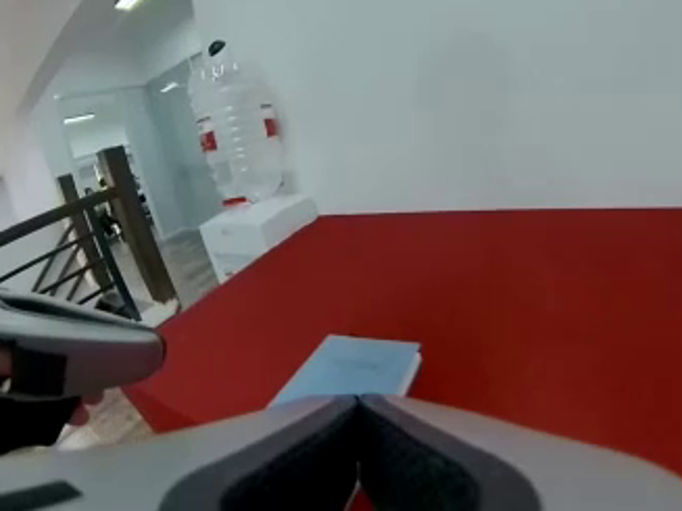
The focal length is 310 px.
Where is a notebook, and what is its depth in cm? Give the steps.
Position in the image: (351, 368)
Opposite edges: (296, 371), (419, 361)
Size in the image = √((419 - 296)² + (371 - 361)²) = 123 px
Real size ≈ 16.6 cm
Distance = focal length · real size / size in the image = 310 · 16.6 / 123 = 41.8 cm
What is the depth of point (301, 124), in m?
1.019
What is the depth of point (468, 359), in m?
0.387
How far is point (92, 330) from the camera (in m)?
0.115
